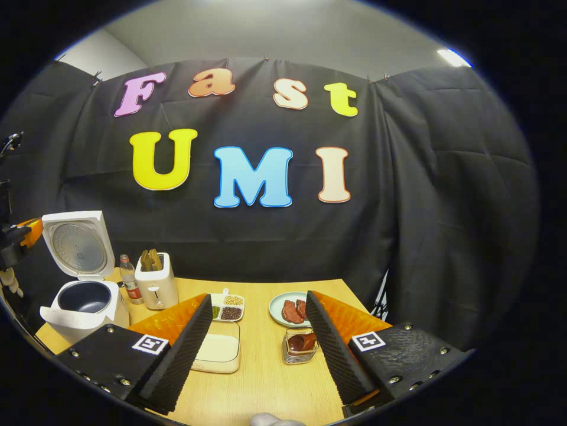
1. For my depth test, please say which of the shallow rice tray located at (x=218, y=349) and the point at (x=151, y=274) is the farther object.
the point at (x=151, y=274)
